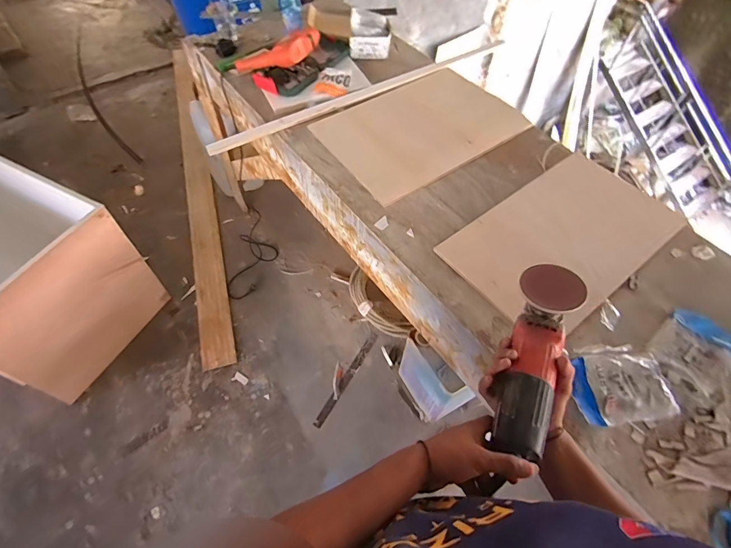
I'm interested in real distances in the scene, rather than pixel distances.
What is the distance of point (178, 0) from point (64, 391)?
1.680m

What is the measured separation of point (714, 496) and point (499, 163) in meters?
0.777

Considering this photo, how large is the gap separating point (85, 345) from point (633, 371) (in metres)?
1.606

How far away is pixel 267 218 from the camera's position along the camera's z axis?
1.815 m

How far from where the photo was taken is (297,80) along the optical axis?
1.148 m

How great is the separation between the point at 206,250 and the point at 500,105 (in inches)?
55.24

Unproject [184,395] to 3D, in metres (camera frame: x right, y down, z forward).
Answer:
(-0.681, 0.456, 1.484)

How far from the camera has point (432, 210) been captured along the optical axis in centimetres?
93.3

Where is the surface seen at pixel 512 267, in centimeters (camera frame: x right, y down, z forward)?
(31.5, -1.5, 84.3)

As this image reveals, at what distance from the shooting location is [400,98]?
1138 millimetres

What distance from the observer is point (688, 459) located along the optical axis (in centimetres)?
63.8

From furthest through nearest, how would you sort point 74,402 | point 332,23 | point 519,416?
point 74,402
point 332,23
point 519,416

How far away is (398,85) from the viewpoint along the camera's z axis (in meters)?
1.163

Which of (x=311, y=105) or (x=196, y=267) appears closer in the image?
(x=311, y=105)

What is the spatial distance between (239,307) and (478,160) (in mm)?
1126

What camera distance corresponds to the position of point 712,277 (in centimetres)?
84.0

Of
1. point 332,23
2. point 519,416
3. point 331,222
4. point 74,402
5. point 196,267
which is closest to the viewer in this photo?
point 519,416

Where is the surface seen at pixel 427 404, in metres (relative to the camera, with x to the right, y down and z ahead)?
(0.218, 0.461, 1.391)

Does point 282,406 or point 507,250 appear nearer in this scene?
point 507,250

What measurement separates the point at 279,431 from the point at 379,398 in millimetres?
380

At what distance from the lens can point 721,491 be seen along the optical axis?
614mm

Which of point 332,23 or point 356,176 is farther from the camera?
point 332,23

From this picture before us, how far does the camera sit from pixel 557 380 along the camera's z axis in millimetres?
524
